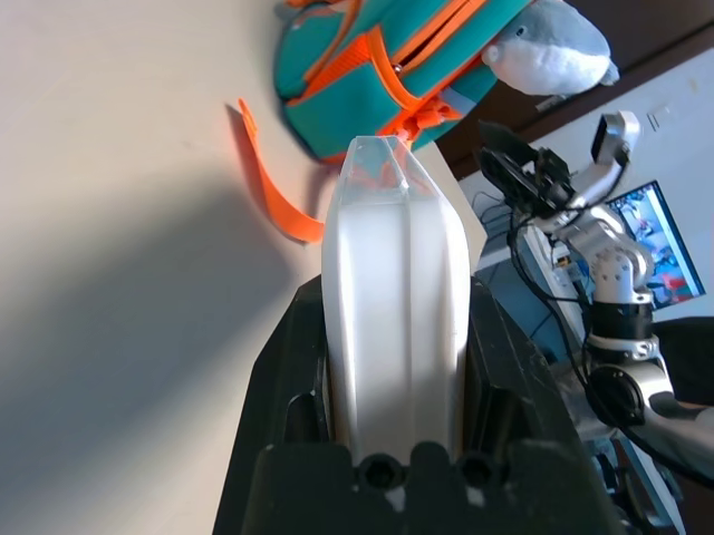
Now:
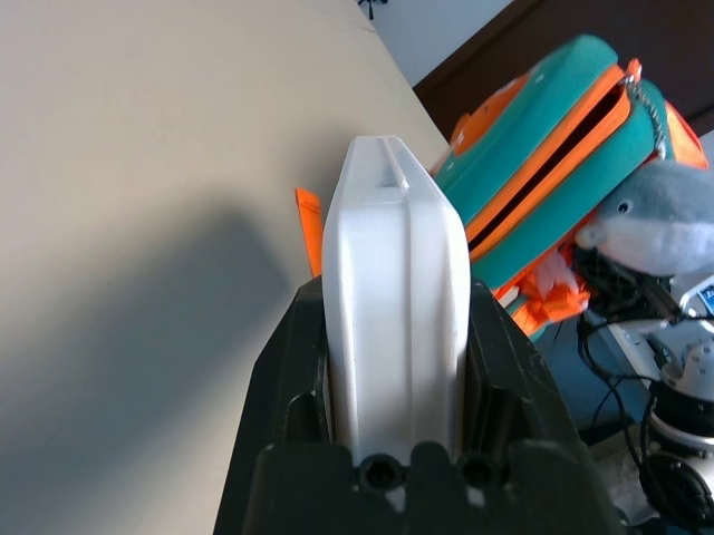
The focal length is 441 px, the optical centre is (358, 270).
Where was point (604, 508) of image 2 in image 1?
on the gripper
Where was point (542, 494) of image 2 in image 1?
on the gripper
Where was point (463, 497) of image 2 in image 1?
on the gripper
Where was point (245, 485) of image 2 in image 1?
on the gripper
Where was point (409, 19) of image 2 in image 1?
out of view
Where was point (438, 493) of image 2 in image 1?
on the gripper
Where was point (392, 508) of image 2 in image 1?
on the gripper
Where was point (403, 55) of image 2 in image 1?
out of view
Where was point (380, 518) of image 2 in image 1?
on the gripper
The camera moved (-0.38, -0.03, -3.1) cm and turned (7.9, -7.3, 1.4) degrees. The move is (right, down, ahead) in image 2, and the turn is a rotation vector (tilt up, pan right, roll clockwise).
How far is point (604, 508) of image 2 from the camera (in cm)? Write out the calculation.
Same point in image 1: it moves with the camera, so can't triangulate
Depth by eye ~ 5.6 cm
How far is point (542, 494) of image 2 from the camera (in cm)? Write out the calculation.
Same point in image 1: it moves with the camera, so can't triangulate
Depth by eye ~ 5.7 cm
